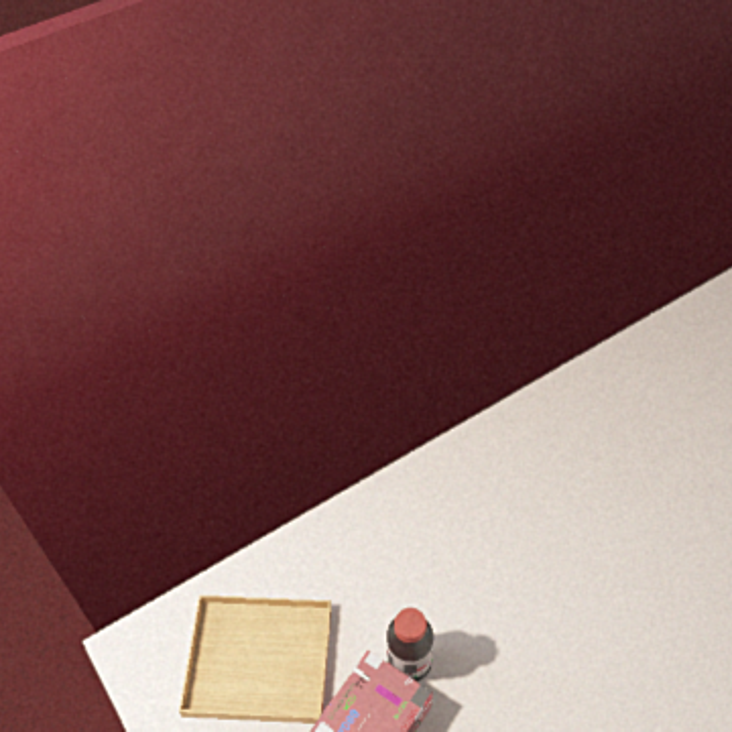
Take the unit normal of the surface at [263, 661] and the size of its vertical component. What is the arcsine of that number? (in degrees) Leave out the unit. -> 90
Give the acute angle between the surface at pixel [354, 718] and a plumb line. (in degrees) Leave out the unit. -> 90
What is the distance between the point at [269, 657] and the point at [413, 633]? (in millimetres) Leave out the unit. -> 178
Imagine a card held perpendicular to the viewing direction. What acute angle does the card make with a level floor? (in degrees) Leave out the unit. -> 36
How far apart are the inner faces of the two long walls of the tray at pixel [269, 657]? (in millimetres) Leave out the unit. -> 117
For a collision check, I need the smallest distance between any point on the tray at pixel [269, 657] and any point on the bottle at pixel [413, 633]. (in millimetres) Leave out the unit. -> 61
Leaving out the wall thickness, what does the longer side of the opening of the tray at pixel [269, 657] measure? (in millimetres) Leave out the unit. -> 135
